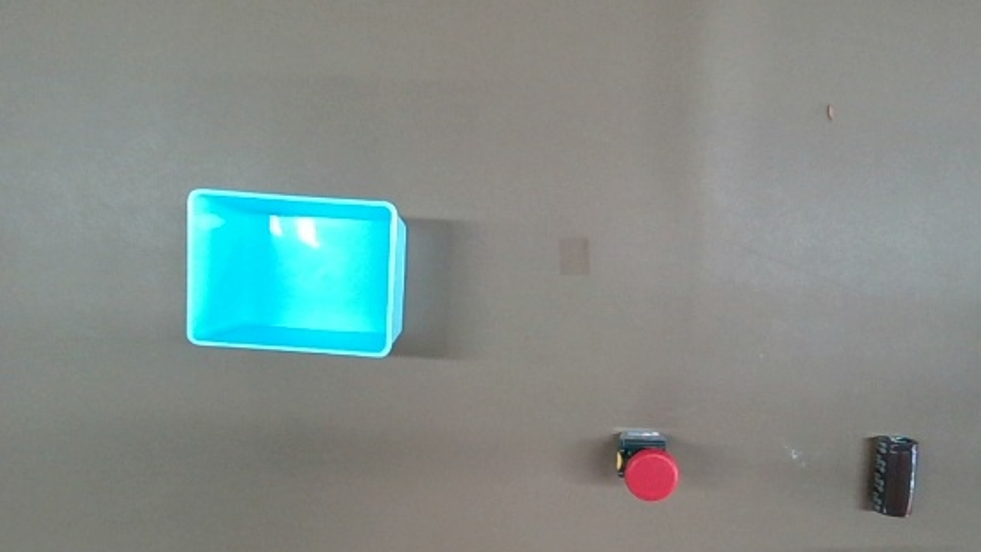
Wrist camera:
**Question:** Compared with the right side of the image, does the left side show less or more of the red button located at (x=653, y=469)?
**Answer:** less

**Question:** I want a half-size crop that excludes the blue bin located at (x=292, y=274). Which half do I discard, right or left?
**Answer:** left

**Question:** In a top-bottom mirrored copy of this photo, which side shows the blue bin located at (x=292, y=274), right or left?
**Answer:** left

